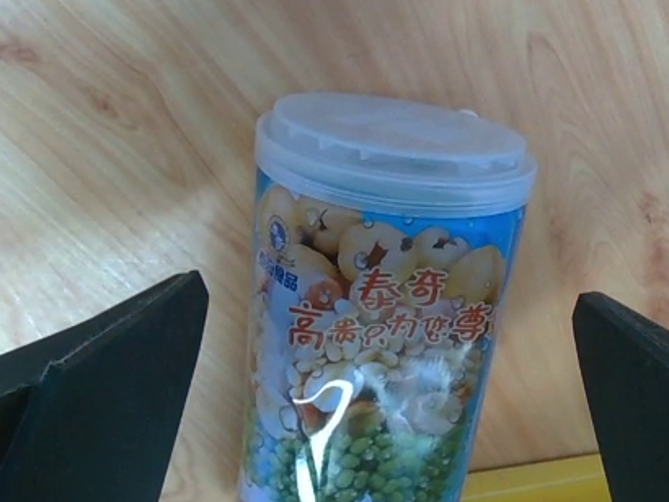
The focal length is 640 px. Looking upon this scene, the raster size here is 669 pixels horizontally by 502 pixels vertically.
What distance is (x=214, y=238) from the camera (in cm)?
18.2

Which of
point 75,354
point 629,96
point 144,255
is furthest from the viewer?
point 629,96

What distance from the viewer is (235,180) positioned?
17.7cm

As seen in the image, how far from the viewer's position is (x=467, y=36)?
181 millimetres

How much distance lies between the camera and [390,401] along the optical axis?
147mm

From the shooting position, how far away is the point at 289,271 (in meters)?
0.136

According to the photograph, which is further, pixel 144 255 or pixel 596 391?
pixel 144 255

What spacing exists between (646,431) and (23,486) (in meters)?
0.092

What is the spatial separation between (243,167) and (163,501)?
0.377 feet

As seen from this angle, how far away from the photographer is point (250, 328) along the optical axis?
0.504 feet

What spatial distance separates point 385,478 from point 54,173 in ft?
0.361

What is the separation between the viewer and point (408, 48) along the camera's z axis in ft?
0.582

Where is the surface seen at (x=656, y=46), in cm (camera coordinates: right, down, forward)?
(10.9, -7.0, 20.4)

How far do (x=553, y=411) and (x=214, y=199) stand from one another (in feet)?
0.562

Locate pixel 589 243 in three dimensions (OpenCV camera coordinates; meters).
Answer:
(0.095, -0.003, 0.230)

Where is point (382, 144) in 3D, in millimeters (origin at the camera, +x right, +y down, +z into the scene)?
(10, -21, 125)

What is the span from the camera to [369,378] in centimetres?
14.4

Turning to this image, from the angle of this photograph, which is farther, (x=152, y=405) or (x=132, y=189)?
(x=132, y=189)

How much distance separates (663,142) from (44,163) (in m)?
0.202

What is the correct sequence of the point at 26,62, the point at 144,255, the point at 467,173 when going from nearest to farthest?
1. the point at 467,173
2. the point at 26,62
3. the point at 144,255

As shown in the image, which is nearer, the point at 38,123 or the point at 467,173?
the point at 467,173

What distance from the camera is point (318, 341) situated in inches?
5.44

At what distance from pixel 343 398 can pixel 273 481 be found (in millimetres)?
30
